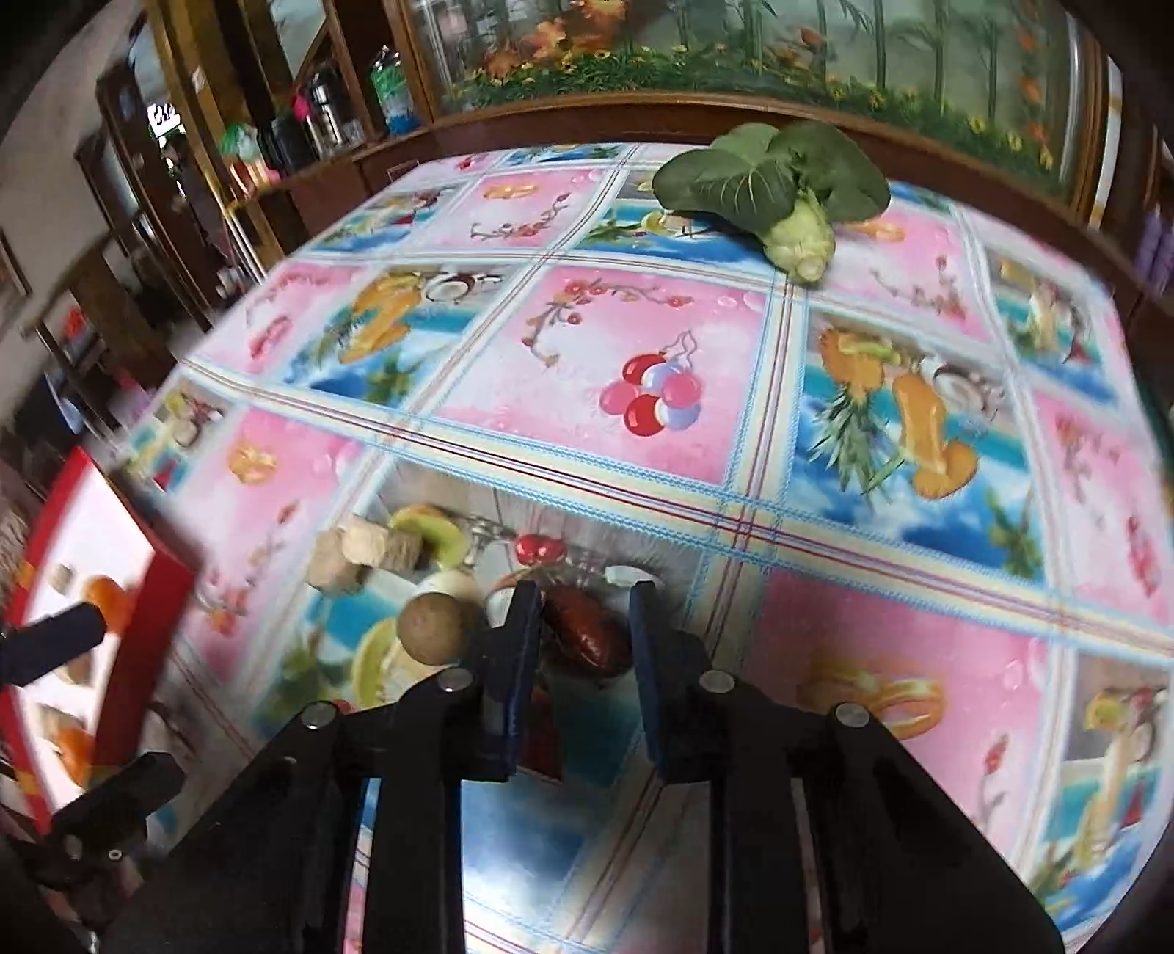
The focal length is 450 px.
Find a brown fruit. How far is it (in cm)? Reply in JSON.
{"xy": [588, 637], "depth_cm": 11.5}
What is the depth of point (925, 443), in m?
0.145
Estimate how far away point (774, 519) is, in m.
0.138
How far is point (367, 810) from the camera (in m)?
0.102
